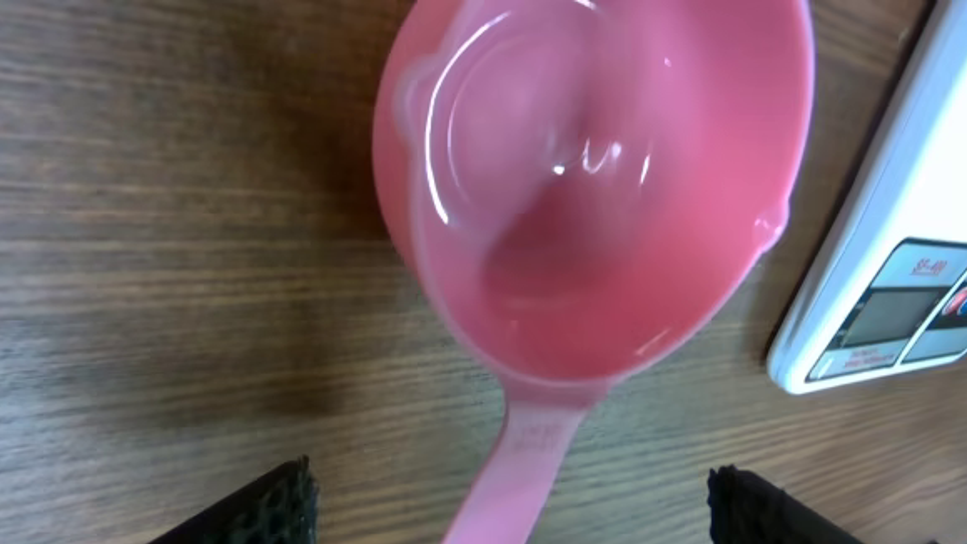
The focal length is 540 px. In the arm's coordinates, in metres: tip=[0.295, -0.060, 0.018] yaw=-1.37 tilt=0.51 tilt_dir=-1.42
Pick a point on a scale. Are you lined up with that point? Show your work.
Scale: at (942, 241)
Spot straight below the gripper: (516, 488)
Gap right in the picture ≈ 0.161 m
Gap up in the picture ≈ 0.013 m
Picture right, in the arm's axes = (cos(yaw), sin(yaw)) = (cos(-1.37), sin(-1.37)) = (0.199, -0.980)
Picture up, in the arm's axes = (-sin(yaw), cos(yaw)) = (0.980, 0.199)
Move = gap right × picture right + gap up × picture up = 0.161 × (0.199, -0.980) + 0.013 × (0.980, 0.199) = (0.045, -0.155) m
Target = tip + move = (0.295, -0.060) + (0.045, -0.155) = (0.340, -0.215) m
Length of the move = √(0.045² + (-0.155)²) = 0.161 m
Lined up (within 0.02 m)? 0.161 ≥ 0.02, so no
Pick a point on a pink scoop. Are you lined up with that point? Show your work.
Pink scoop: at (600, 117)
Spot straight below the gripper: (516, 488)
Gap right in the picture ≈ 0.032 m
Gap up in the picture ≈ 0.057 m
Picture right, in the arm's axes = (cos(yaw), sin(yaw)) = (cos(-1.37), sin(-1.37)) = (0.199, -0.980)
Picture up, in the arm's axes = (-sin(yaw), cos(yaw)) = (0.980, 0.199)
Move = gap right × picture right + gap up × picture up = 0.032 × (0.199, -0.980) + 0.057 × (0.980, 0.199) = (0.062, -0.020) m
Target = tip + move = (0.295, -0.060) + (0.062, -0.020) = (0.357, -0.080) m
Length of the move = √(0.062² + (-0.020)²) = 0.065 m
Lined up (within 0.02 m)? 0.065 ≥ 0.02, so no
